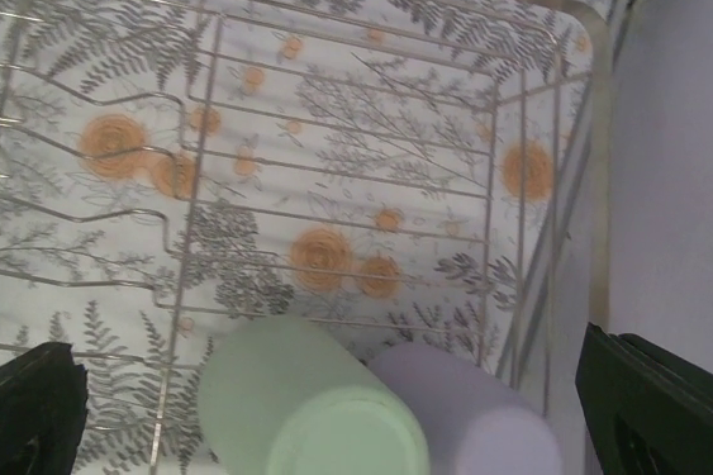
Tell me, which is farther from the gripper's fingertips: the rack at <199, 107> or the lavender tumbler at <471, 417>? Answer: the rack
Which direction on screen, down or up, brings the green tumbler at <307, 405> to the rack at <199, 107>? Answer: up
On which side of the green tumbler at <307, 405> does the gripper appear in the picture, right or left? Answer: right
